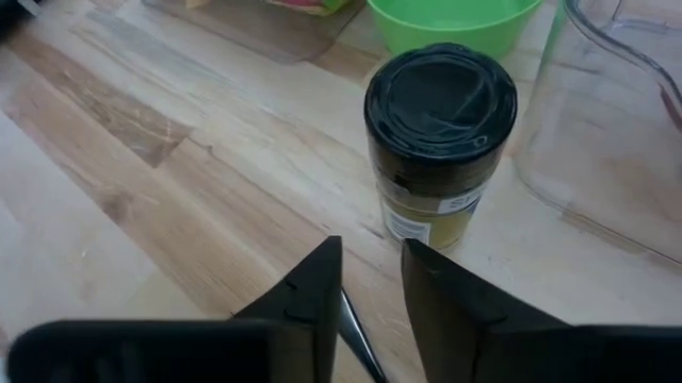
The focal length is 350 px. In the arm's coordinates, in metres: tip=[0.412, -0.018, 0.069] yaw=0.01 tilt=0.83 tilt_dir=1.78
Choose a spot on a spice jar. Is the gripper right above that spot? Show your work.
Spice jar: pixel (441, 90)
Spot straight below the gripper: (393, 294)
Error right in the picture ≈ 0.024 m
Error up in the picture ≈ 0.044 m
Picture right, in the arm's axes = (cos(yaw), sin(yaw)) = (cos(0.01), sin(0.01)) = (1.000, 0.010)
Picture up, in the arm's axes = (-sin(yaw), cos(yaw)) = (-0.010, 1.000)
Move = error right · picture right + error up · picture up = 0.024 · (1.000, 0.010) + 0.044 · (-0.010, 1.000) = (0.024, 0.044) m
New position = tip + move = (0.412, -0.018) + (0.024, 0.044) = (0.436, 0.026) m
Length of the move = √(0.024² + 0.044²) = 0.050 m
Lined up (within 0.02 m)? 0.050 ≥ 0.02, so no
